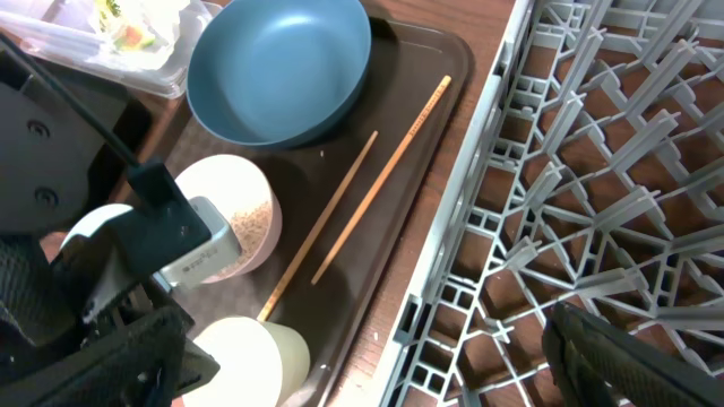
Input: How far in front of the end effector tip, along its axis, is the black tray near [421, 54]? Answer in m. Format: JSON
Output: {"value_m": 0.343}
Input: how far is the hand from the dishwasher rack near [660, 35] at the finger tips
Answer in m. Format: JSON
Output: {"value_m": 0.359}
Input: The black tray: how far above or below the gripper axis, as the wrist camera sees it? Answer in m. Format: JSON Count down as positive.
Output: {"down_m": -0.052}
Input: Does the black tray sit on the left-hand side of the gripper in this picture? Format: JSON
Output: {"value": false}
